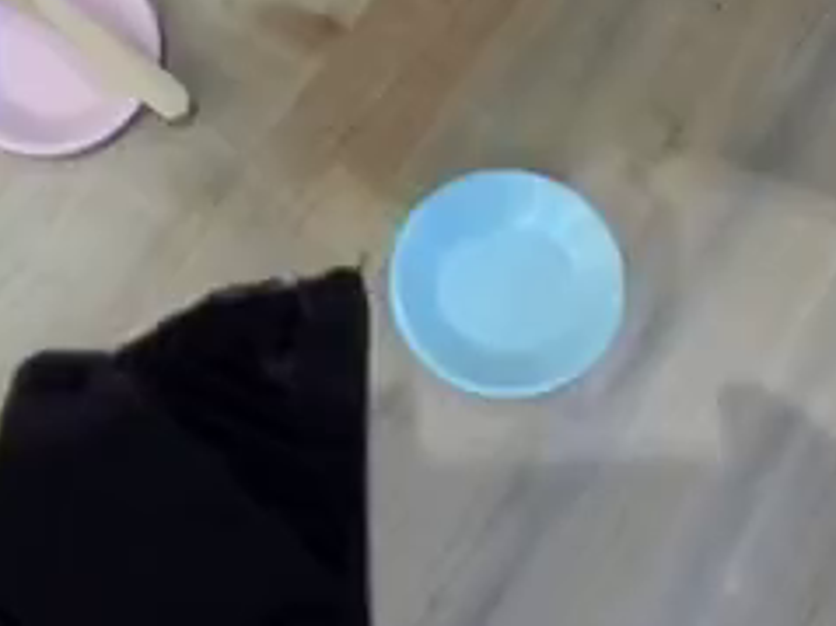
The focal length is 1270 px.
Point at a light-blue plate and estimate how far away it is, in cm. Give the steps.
Location: (508, 253)
Edges: (393, 285), (624, 285)
Apparent span = 624 - 393 = 231 px
Physical span: about 7.8 cm
Depth = focal length * physical span / apparent span = 1270 * 7.8 / 231 = 42.9 cm
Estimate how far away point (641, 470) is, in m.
0.422
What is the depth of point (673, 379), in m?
0.430
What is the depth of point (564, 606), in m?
0.411
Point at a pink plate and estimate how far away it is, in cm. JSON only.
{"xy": [26, 96], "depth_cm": 46.4}
